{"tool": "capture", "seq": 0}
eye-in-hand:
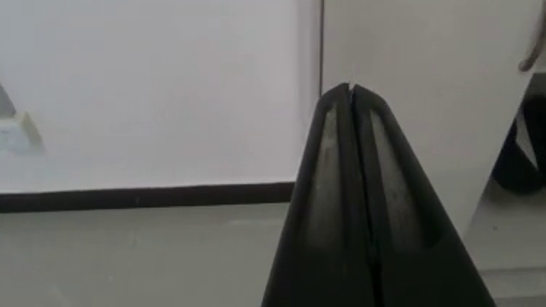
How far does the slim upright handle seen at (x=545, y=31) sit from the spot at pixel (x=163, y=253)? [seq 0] approx 84.8 centimetres
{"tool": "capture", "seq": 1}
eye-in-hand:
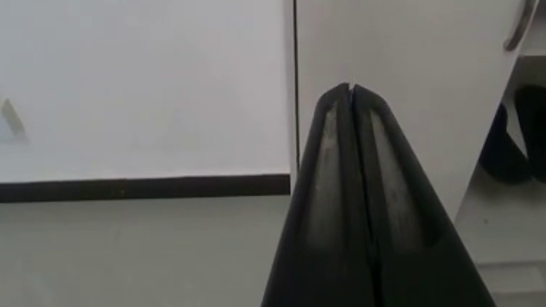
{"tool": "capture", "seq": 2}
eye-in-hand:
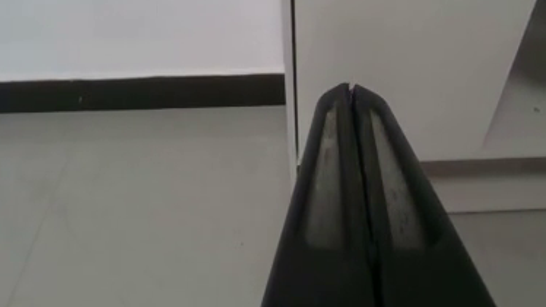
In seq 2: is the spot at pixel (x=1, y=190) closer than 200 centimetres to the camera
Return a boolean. true
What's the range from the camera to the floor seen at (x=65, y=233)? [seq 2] Roughly 73.2 centimetres.
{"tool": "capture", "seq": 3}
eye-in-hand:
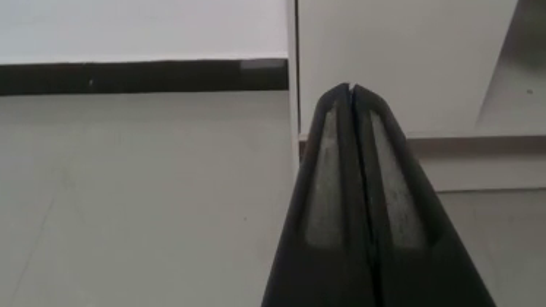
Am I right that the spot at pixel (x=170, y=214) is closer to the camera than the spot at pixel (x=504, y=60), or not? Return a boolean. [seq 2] false
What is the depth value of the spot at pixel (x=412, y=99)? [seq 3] It's about 58.2 centimetres away.
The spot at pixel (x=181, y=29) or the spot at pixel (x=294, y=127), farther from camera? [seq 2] The spot at pixel (x=181, y=29), by depth.
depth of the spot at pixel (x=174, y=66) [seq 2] About 81.6 centimetres.
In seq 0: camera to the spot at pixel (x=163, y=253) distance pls 104.6 centimetres, roughly.
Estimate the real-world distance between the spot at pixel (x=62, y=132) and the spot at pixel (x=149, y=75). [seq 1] Roughly 23.9 centimetres in a straight line.
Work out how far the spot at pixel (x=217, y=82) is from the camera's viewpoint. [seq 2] Approximately 83.0 centimetres.
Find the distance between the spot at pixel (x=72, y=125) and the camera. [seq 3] Close to 86.8 centimetres.
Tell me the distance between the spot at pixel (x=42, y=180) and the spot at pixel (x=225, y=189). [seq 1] It comes to 38.2 centimetres.
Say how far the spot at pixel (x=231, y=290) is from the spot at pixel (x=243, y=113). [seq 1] They're about 34.5 centimetres apart.
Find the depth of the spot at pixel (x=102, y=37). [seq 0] Roughly 78.5 centimetres.
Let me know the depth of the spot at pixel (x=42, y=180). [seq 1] 105.7 centimetres or so.
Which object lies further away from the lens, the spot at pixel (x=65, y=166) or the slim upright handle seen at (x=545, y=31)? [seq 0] The spot at pixel (x=65, y=166).
